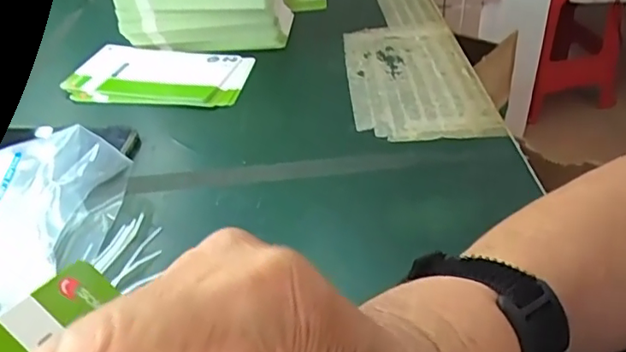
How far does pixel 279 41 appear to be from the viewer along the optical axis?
0.660 meters

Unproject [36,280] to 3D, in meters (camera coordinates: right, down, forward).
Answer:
(-0.192, 0.073, 0.387)

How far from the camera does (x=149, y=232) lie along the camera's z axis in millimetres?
429

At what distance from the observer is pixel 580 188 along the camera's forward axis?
30.2 centimetres

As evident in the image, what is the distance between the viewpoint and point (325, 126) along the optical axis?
53.2cm

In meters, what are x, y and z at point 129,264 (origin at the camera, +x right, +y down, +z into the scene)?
(-0.132, 0.064, 0.401)

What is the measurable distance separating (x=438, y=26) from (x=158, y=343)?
0.623 metres

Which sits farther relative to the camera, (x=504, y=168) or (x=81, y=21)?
(x=81, y=21)

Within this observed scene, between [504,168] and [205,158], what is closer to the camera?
[504,168]

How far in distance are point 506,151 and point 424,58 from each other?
185mm

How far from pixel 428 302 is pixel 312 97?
39.2 cm

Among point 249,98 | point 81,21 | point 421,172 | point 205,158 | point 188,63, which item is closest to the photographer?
point 421,172

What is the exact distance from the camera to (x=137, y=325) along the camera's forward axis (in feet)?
0.374

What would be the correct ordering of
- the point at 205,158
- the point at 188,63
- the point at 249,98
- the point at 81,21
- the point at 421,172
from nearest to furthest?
the point at 421,172, the point at 205,158, the point at 249,98, the point at 188,63, the point at 81,21

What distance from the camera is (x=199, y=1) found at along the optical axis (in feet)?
2.010

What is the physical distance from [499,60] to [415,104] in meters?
0.776

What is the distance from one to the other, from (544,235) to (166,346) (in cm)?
20.7

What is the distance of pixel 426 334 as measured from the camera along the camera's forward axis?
0.191 m

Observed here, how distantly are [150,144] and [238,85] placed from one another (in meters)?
0.126

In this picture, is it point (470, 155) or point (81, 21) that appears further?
point (81, 21)

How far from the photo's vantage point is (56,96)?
612 mm

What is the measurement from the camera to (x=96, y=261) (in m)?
0.409

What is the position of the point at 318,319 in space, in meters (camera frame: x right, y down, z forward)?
(0.001, 0.034, 0.131)
